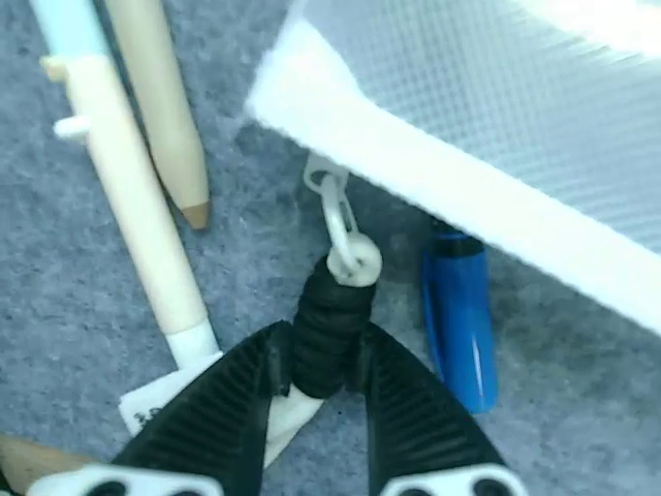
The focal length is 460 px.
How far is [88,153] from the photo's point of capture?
11.5 cm

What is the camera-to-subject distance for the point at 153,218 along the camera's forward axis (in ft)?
0.360

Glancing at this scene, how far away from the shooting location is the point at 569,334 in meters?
0.114

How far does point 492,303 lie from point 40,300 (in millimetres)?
121

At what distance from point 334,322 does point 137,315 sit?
5.8 centimetres

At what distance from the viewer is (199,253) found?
4.69 inches

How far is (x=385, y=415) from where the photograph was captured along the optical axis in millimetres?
91

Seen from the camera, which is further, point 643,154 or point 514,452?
point 514,452

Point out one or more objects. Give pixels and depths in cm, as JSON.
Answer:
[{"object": "pouch", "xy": [496, 155], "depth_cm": 10.3}, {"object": "blue pen", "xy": [457, 321], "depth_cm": 10.6}]

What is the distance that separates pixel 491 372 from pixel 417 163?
6.1cm

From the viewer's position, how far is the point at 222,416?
91 millimetres

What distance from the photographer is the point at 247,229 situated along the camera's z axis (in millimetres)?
116

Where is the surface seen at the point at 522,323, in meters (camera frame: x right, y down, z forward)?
(0.044, 0.018, 0.114)

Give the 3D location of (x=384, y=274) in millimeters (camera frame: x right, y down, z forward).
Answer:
(11, 6, 115)

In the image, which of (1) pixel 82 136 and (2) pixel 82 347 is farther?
(2) pixel 82 347

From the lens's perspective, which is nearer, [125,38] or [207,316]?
[125,38]

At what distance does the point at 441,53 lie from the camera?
0.099m

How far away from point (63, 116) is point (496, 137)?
4.04 inches
